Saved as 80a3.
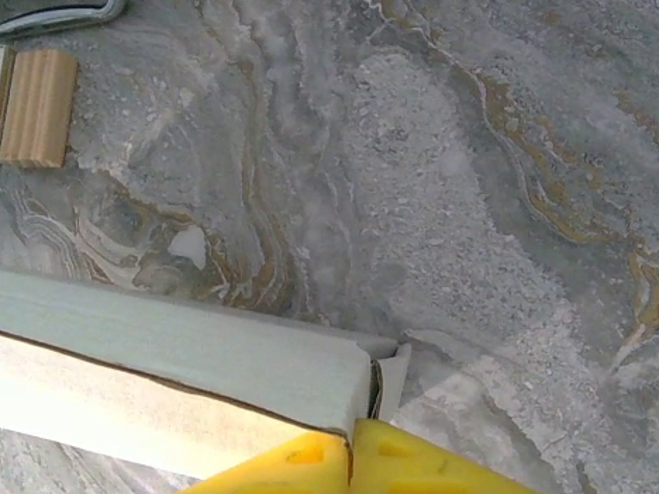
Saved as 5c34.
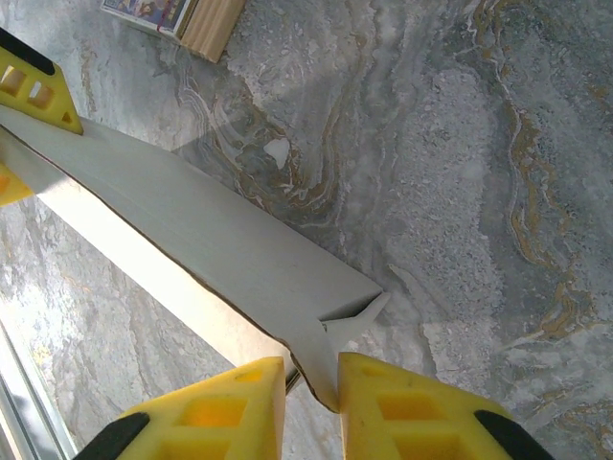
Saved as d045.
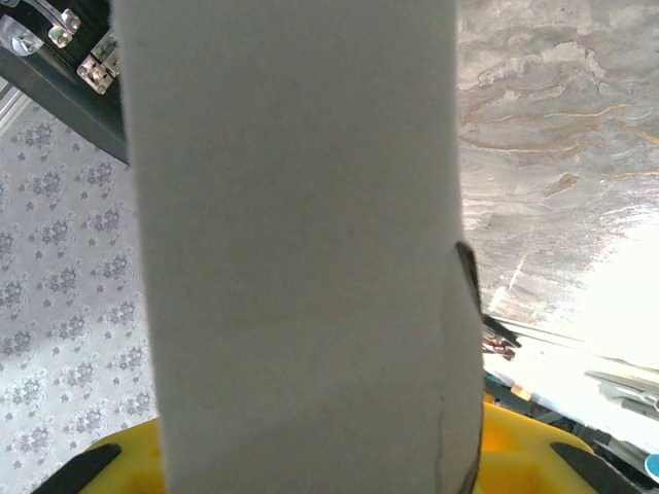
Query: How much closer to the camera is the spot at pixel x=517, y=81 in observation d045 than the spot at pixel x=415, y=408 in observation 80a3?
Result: 80 mm
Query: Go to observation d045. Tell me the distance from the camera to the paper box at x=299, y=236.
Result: 53 mm
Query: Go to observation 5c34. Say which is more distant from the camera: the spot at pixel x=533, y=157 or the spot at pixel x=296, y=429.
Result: the spot at pixel x=296, y=429
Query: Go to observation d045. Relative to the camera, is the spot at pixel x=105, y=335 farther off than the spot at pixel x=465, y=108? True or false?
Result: true
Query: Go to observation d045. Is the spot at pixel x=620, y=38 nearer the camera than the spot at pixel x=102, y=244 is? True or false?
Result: true
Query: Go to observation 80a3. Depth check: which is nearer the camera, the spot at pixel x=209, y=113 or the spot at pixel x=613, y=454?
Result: the spot at pixel x=613, y=454
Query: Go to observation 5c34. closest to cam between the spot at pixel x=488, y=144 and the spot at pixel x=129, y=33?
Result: the spot at pixel x=488, y=144
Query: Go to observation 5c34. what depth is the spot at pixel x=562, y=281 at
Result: 201 mm
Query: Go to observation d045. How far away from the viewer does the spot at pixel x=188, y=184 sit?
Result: 50 mm
